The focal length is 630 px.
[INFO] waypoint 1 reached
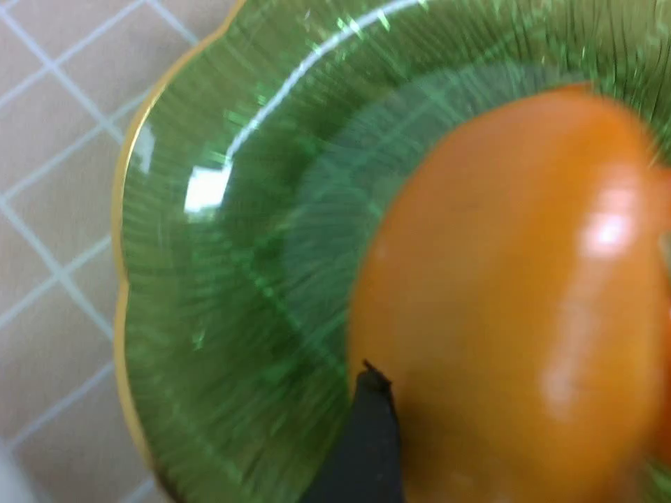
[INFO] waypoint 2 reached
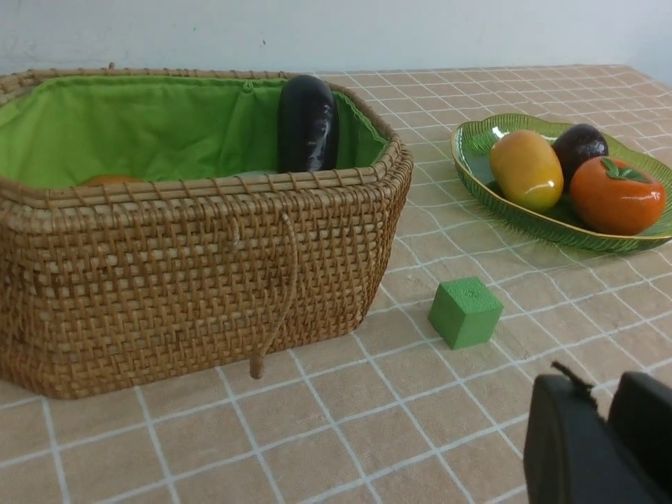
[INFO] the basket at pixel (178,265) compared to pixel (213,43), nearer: basket at pixel (178,265)
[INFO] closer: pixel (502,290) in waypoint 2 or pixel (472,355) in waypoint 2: pixel (472,355) in waypoint 2
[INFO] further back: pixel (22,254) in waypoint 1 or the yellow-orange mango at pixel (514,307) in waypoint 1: pixel (22,254) in waypoint 1
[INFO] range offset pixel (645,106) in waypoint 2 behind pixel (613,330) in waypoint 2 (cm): 49.2
